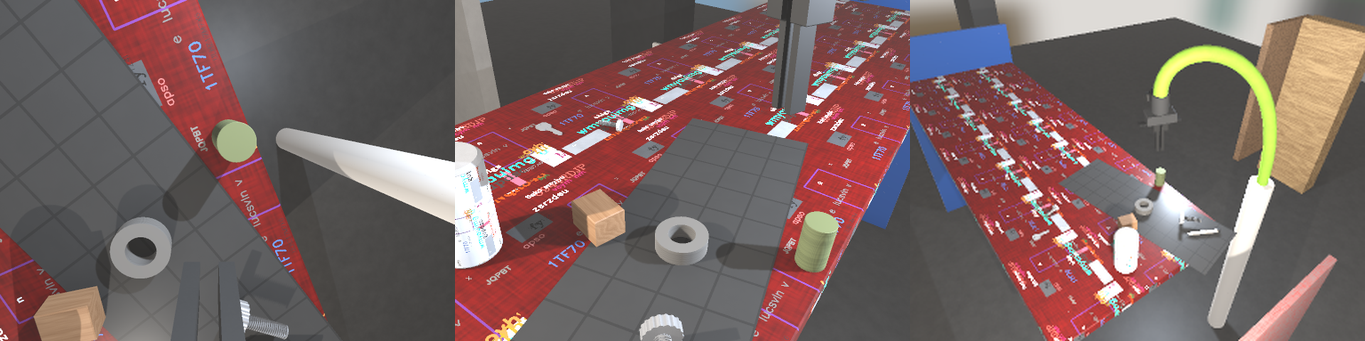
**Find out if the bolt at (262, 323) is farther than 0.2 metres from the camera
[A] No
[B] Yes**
B

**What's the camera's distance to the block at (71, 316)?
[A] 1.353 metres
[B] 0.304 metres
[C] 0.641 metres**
B

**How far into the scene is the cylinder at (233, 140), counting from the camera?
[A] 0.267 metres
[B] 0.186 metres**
A

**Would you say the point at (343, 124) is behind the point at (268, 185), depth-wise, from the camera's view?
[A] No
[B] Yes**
B

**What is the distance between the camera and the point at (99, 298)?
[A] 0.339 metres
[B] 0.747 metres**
A

